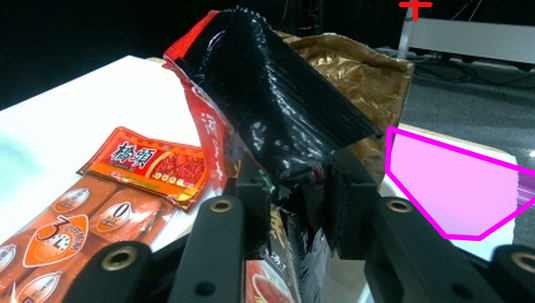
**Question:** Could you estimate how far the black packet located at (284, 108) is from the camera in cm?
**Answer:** 8.0

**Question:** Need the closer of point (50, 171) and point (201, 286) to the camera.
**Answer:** point (201, 286)

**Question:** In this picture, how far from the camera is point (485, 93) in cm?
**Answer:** 148.0

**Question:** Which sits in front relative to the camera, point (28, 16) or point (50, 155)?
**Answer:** point (50, 155)

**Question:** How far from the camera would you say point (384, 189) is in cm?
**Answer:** 29.5

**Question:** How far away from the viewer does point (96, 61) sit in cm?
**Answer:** 125.0

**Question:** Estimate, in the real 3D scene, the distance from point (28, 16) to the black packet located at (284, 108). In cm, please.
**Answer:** 137.5

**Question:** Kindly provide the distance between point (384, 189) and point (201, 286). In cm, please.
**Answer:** 28.3

